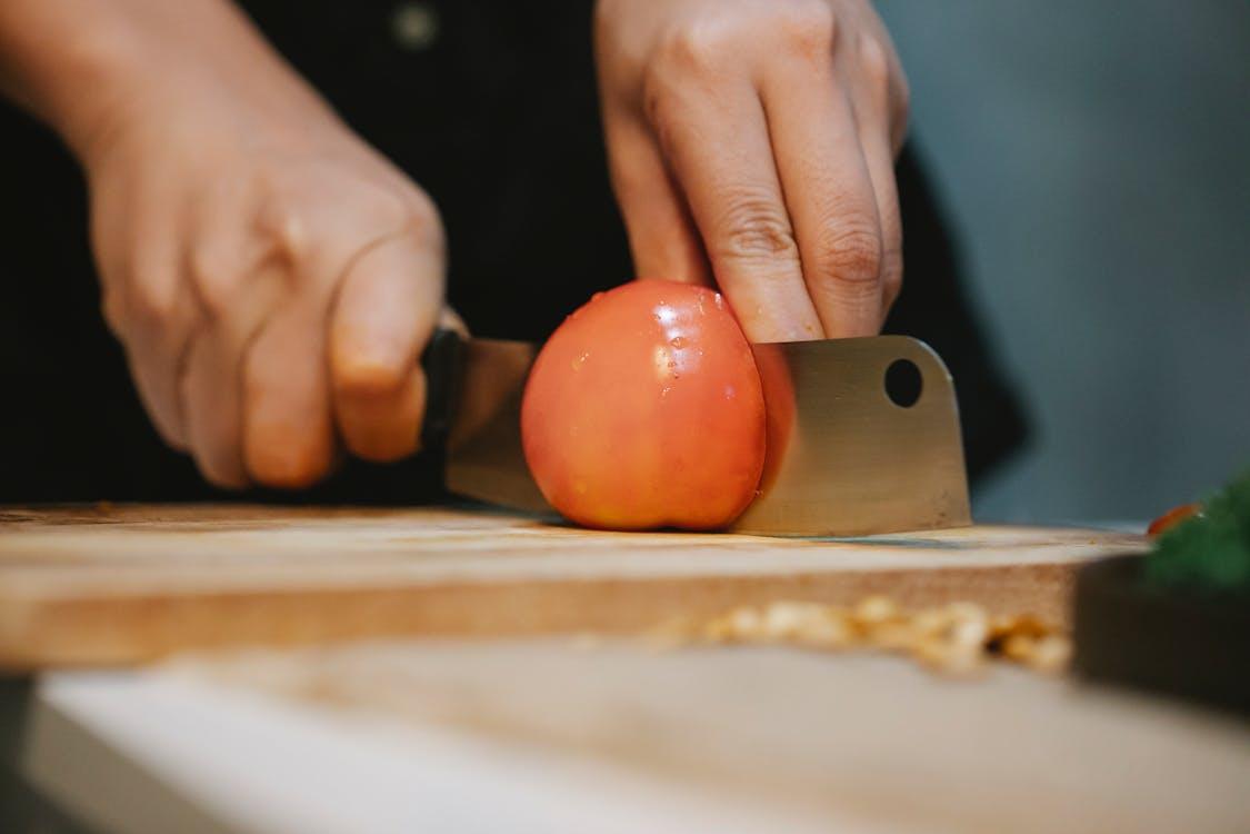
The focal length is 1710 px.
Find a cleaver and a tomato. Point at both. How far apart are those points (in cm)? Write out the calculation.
Cleaver: at (816, 435), depth ≈ 50.4 cm
Tomato: at (647, 410), depth ≈ 49.4 cm
Difference in the image plane ≈ 5.0 cm
Depth difference = 50.4 − 49.4 = 1.0 cm
Straight-line distance = √(difference in the image plane² + depth difference²) = √(5.0² + 1.0²) = 5.1 cm
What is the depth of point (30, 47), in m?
0.626
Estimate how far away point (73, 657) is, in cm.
35.2
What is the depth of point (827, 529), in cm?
50.1
